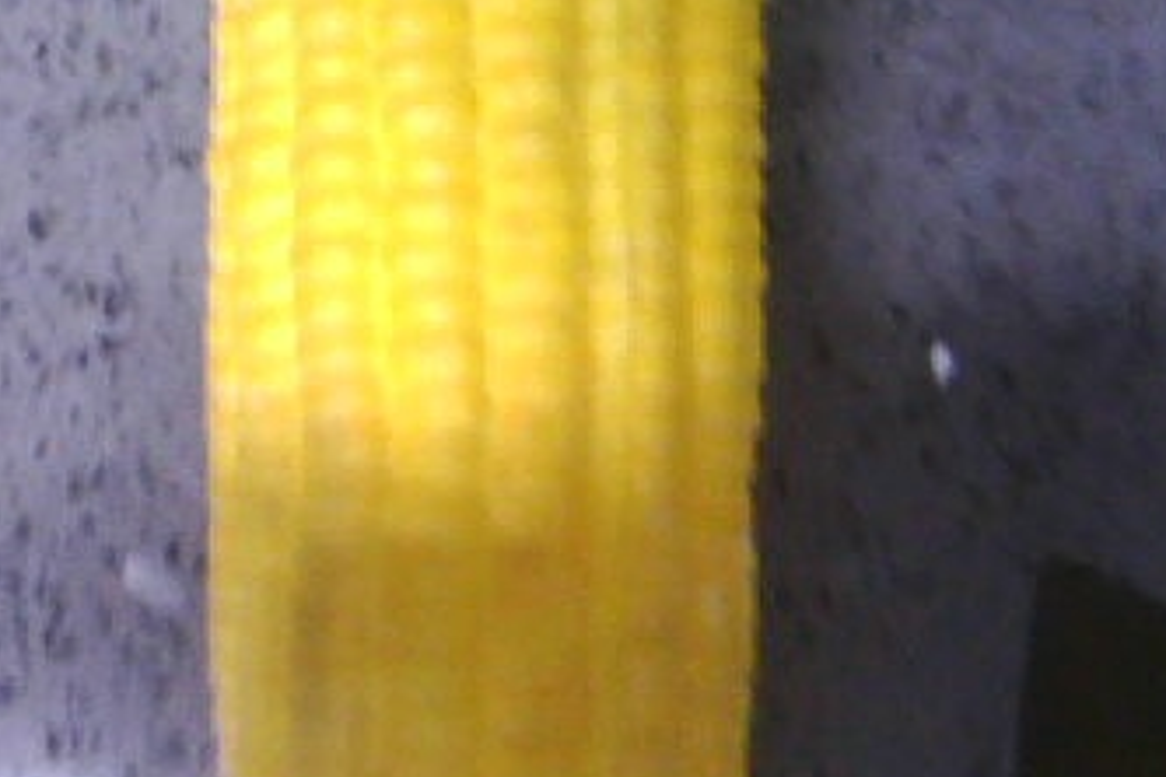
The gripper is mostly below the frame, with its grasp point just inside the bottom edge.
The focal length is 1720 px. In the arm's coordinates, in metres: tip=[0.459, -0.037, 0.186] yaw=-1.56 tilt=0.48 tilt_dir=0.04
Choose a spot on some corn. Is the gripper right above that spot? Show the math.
Corn: at (488, 257)
Going straight down, the gripper lands at: (512, 722)
Error right in the image ≈ -0.001 m
Error up in the image ≈ 0.037 m
Image right, in the arm's axes = (cos(yaw), sin(yaw)) = (cos(-1.56), sin(-1.56)) = (0.011, -1.000)
Image up, in the arm's axes = (-sin(yaw), cos(yaw)) = (1.000, 0.011)
Move = error right × image right + error up × image up = -0.001 × (0.011, -1.000) + 0.037 × (1.000, 0.011) = (0.037, 0.001) m
New position = tip + move = (0.459, -0.037) + (0.037, 0.001) = (0.496, -0.036) m
Distance to move = √(0.037² + 0.001²) = 0.037 m
Lined up (within 0.02 m)? 0.037 ≥ 0.02, so no
